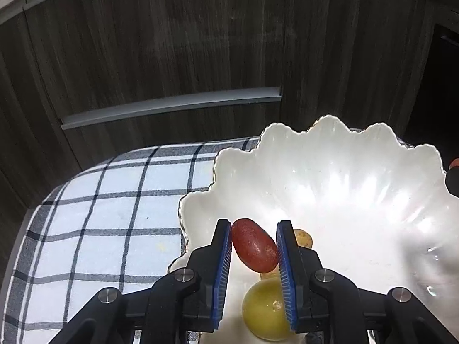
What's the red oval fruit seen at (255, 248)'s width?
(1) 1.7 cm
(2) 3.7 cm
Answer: (1)
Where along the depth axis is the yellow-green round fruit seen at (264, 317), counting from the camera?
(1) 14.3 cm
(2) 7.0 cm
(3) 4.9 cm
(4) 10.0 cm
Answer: (1)
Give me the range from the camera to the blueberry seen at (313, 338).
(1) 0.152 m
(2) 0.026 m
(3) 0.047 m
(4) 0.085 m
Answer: (1)
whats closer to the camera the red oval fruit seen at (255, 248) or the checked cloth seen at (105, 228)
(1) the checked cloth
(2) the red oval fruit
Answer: (2)
